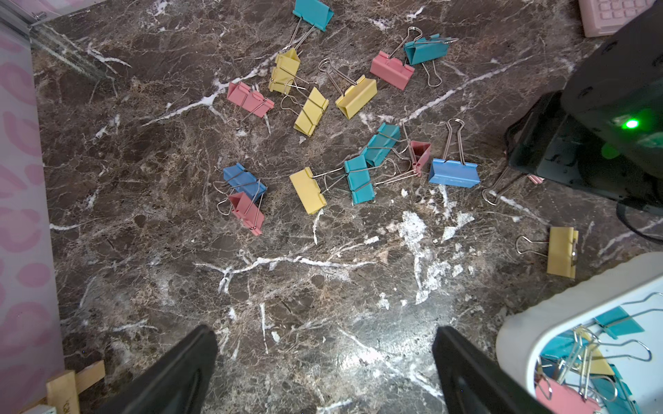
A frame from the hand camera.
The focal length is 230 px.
The picture puts pixel 398,46 at a depth of 31 cm.
The real-world distance between pixel 438,187 and pixel 218,66 is approximately 33 cm.
Measured point to point, pixel 398,46 and pixel 247,191 are 27 cm apart.
Pixel 303,266 lies at roughly 29 cm from the camera.
The z-distance from the camera to pixel 218,66 is 33 cm.
The camera's distance to pixel 346,52 comes out to 31 cm.
The camera sees pixel 247,191 at a depth of 28 cm.
